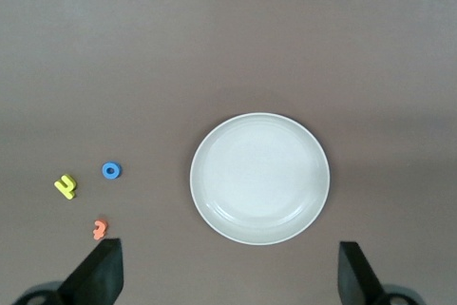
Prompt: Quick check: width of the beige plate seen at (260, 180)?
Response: 199 millimeters.

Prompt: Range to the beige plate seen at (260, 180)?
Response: 542 millimeters.

